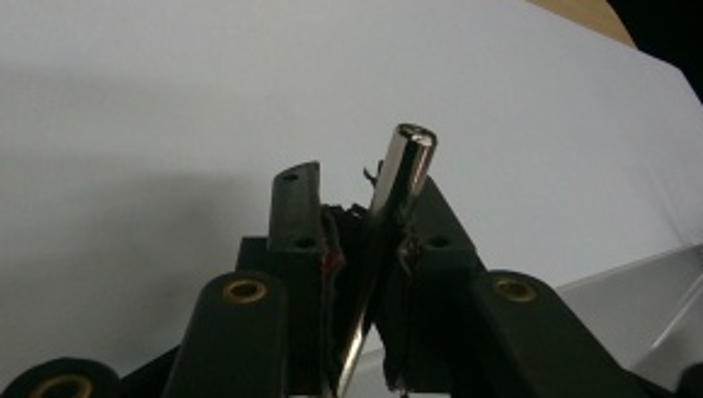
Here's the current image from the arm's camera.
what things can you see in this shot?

a dark gripper with two jaws, a shiny metal rod between them, and a pale flat surface behind.

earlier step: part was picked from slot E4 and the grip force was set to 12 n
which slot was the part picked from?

slot E4

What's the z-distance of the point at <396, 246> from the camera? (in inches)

Roughly 3.2in

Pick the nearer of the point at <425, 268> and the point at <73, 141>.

The point at <425, 268>

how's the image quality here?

a bit dim, soft and grainy

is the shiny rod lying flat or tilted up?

tilted up, leaning to the right

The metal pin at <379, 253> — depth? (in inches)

Roughly 3.2in

